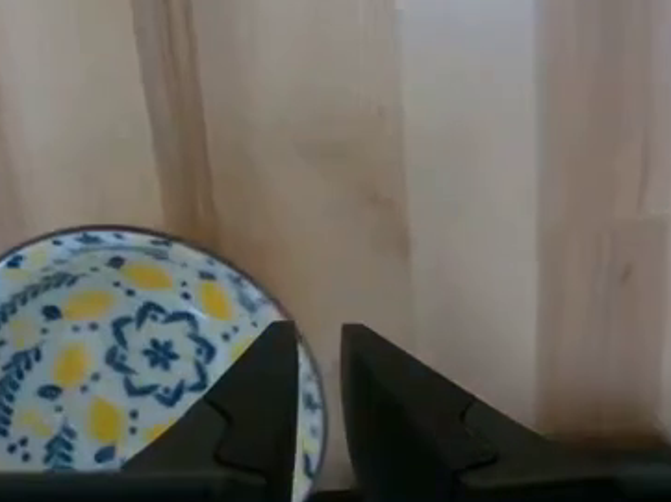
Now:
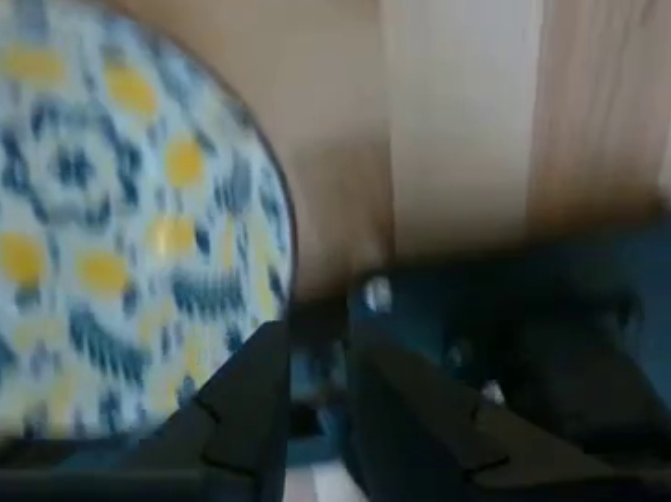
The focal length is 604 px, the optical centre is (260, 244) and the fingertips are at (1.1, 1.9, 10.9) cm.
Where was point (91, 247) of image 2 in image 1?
[163, 418]
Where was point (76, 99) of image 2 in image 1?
[174, 306]
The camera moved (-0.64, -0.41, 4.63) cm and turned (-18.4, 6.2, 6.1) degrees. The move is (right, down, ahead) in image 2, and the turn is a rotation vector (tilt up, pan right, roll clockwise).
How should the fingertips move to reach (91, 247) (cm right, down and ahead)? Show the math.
Same point in image 1: (163, 418)
Lens distortion: small
With the camera's turn undone = (163, 418) rotated by (18.4, -6.2, -6.1) degrees = (108, 234)
Shift in x = 108 - 91 = 17 px
Pixels from centre = 108 - 260 = -152 px
Depth = (focal length * move right - pixels from centre * move ahead) / shift = (604 * (-0.64) - (-152) * 4.63) / 17 = (-386.56 - (-703.76)) / 17 = 317.2 / 17 = 18.7 cm
Right of the camera = (x - centre x) * depth / focal length = (91 - 260) * 18.7 / 604 = -5.2 cm
Down from the camera = (y - centre y) * depth / focal length = (247 - 244) * 18.7 / 604 = 0.1 cm
From the fingertips = (right, down, depth) - fingertips = (-5.2, 0.1, 18.7) - (1.1, 1.9, 10.9) = (-6.3, -1.8, 7.8) cm
Between the fingers? no
